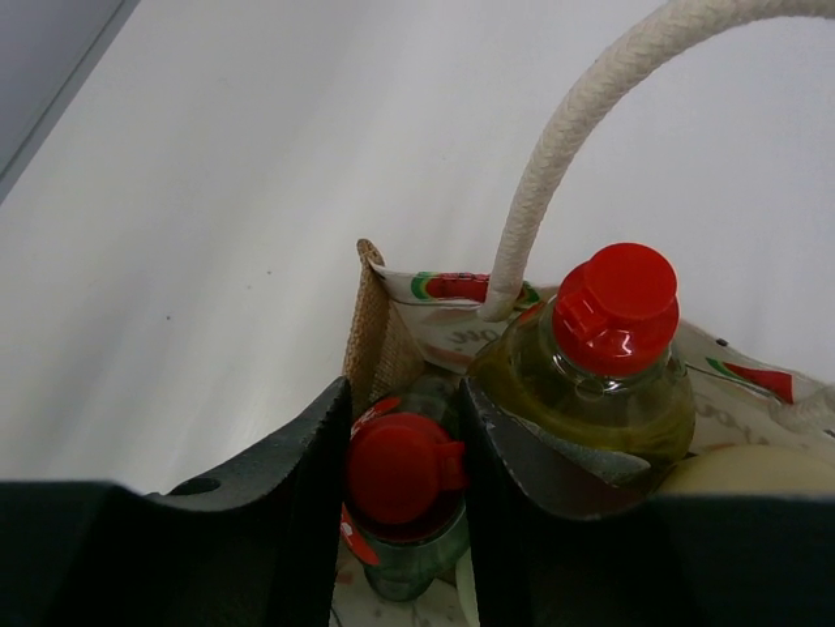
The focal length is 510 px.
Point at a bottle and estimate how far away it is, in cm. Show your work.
Position in the image: (405, 516)
Edges: (347, 490), (465, 487)
Size in pixels = sqrt((465 - 347)^2 + (490 - 487)^2) = 118 px
Actual size: about 2.6 cm
Distance = focal length * actual size / size in pixels = 510 * 2.6 / 118 = 11.2 cm
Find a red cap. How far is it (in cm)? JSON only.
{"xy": [616, 310], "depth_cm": 11.4}
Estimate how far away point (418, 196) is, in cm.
37.7
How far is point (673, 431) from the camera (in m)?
0.17
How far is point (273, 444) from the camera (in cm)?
9.5
